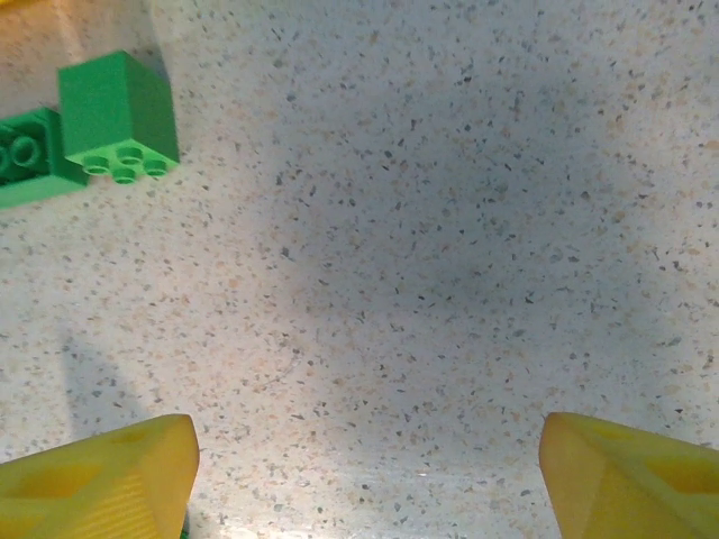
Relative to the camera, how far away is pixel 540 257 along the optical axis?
167mm

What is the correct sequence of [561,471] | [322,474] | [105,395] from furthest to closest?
[105,395], [322,474], [561,471]

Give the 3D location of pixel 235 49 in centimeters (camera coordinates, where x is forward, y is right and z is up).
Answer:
(19.8, -5.7, 10.2)

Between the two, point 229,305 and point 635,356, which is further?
point 229,305

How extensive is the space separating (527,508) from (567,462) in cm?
9.7

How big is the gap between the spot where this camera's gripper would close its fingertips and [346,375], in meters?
0.086

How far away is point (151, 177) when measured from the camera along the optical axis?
202mm

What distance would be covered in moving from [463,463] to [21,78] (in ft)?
0.909

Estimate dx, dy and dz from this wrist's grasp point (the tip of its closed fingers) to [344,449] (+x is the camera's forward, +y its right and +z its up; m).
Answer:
(0.083, -0.008, -0.036)

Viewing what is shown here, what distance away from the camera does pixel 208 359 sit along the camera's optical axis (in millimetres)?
190

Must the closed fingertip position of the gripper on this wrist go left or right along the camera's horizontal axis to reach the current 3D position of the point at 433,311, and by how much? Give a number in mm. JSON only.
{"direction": "right", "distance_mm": 27}

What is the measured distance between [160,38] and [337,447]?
203mm

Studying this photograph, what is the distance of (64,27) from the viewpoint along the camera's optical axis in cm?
21.8

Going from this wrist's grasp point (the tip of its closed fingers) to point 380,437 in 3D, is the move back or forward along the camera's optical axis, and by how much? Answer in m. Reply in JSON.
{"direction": "forward", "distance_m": 0.081}

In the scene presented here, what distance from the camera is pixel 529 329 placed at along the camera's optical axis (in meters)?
0.166

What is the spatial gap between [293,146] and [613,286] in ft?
0.456

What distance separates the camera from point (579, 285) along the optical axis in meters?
0.163

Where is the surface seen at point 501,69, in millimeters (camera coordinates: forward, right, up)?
(174, 56, 82)

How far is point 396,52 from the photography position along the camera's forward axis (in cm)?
18.3

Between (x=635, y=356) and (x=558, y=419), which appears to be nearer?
(x=558, y=419)

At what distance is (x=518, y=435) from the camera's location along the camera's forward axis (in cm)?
16.4

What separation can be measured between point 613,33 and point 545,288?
102 mm

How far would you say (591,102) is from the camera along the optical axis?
167mm

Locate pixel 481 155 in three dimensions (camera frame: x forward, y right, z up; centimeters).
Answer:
(17.4, 4.8, 4.7)

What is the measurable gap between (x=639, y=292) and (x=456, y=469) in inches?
3.72

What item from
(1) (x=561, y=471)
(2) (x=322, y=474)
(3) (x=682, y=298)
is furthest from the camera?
(2) (x=322, y=474)

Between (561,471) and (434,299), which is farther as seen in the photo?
(434,299)
